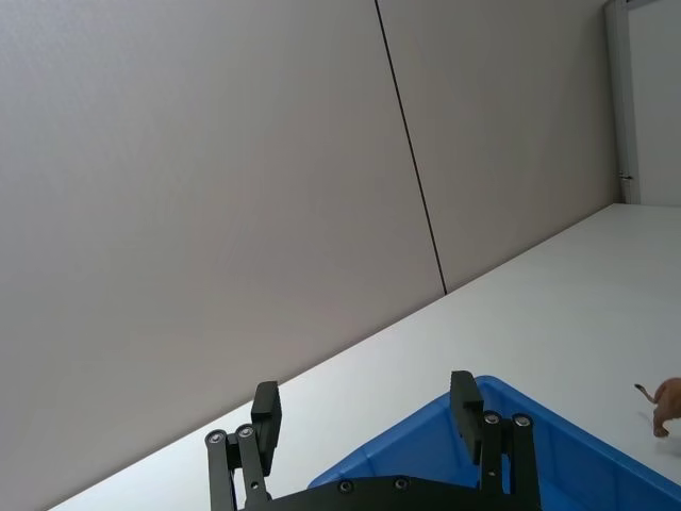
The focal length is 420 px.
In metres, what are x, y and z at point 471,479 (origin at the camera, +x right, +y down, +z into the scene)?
(0.106, 0.188, 0.339)

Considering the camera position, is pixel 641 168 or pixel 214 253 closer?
pixel 214 253

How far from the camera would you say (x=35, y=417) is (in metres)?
0.43

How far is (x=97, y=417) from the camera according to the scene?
0.46m

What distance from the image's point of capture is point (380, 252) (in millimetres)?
595

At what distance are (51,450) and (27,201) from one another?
26.2 centimetres

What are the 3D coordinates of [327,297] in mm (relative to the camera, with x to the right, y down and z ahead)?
(-20, 65, 568)

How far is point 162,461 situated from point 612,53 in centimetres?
92.5

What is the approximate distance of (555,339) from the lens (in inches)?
18.80

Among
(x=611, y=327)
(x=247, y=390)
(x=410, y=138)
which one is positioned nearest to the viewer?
(x=611, y=327)

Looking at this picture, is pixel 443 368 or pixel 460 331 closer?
pixel 443 368

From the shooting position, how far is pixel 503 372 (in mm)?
450

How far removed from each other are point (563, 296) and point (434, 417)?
32.9cm

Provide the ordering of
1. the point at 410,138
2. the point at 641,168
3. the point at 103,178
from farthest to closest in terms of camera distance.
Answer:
the point at 641,168 > the point at 410,138 > the point at 103,178

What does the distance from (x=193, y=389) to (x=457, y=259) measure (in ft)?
1.39

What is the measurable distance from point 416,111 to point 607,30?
428mm

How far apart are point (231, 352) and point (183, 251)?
0.455 feet

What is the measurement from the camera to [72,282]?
1.404ft

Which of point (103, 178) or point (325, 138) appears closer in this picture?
point (103, 178)

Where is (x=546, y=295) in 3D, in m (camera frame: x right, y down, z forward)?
(0.279, 0.063, 0.570)

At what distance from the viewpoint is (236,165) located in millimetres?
489

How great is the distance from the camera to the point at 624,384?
15.25 inches

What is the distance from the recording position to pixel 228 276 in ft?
1.65
